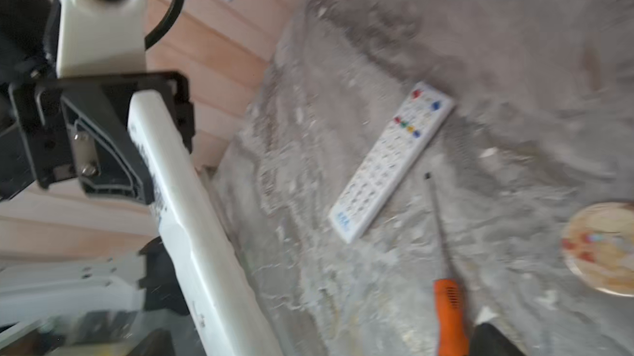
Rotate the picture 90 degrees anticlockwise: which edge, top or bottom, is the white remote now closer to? top
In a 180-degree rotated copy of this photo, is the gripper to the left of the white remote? no
